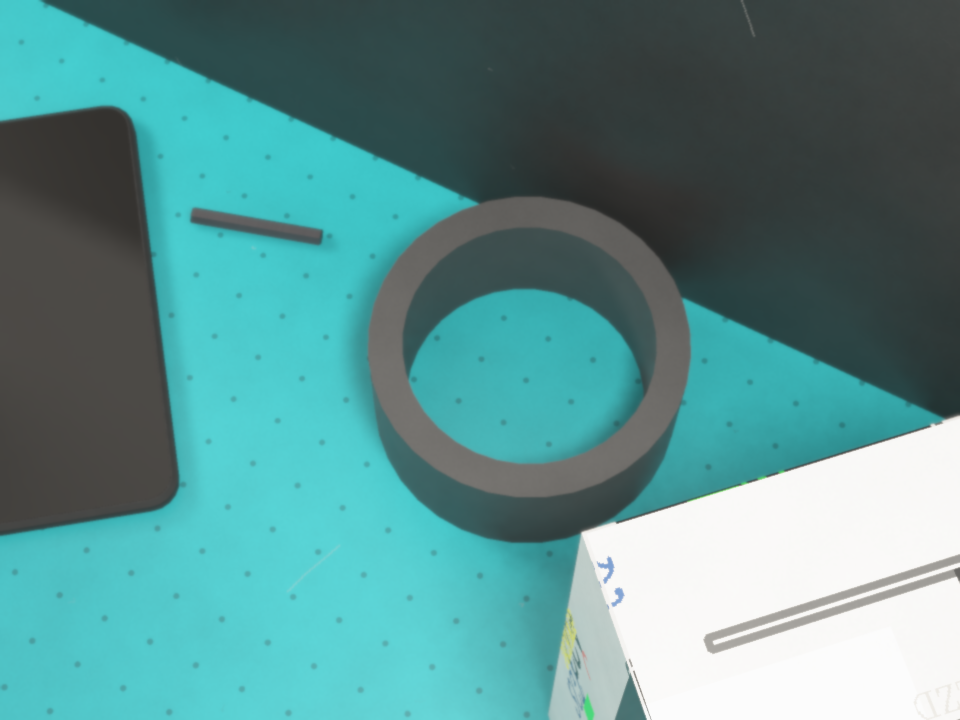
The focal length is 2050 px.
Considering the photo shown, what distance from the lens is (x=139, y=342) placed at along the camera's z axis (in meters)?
0.652

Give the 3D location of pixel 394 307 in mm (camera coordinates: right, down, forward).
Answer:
(-26, -16, 614)

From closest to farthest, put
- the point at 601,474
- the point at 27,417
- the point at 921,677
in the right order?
the point at 921,677, the point at 601,474, the point at 27,417

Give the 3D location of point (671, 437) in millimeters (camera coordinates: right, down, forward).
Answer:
(61, 25, 650)

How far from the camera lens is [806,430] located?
65.1 cm

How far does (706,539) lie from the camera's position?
435mm

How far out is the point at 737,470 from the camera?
25.44 inches

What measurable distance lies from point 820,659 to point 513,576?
216 mm

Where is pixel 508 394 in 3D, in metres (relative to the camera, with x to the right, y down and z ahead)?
(0.009, 0.011, 0.655)

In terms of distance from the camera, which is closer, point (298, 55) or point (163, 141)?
point (298, 55)

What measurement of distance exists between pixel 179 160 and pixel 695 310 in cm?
17.9

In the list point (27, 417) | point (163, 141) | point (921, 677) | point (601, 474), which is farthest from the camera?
point (163, 141)

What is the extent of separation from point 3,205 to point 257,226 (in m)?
0.083

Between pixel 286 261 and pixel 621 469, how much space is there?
14.4cm

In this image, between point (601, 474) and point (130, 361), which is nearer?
point (601, 474)

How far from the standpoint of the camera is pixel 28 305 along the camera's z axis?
2.154ft

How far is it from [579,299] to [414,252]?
70 mm

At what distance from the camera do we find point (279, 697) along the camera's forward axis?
0.619 m

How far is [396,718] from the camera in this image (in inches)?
24.30

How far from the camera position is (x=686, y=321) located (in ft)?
2.010

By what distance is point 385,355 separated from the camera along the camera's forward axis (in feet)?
1.995

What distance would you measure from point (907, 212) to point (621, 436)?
108mm
